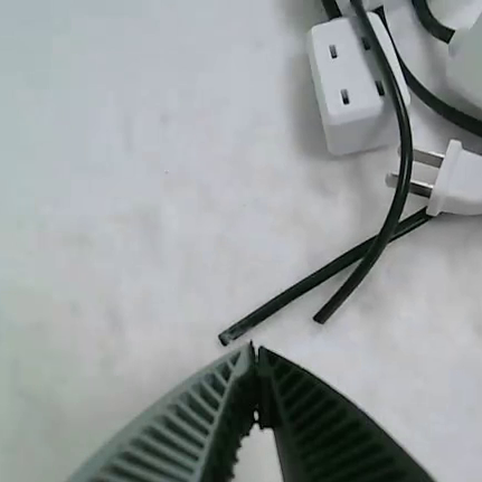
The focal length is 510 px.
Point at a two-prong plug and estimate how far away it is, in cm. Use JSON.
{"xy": [471, 185], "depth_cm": 14.1}
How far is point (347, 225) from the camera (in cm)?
15.6
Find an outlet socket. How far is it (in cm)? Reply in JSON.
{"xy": [351, 69], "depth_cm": 15.6}
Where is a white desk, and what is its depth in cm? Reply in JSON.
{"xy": [96, 169], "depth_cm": 17.8}
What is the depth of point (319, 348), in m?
0.147
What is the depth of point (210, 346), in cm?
15.3
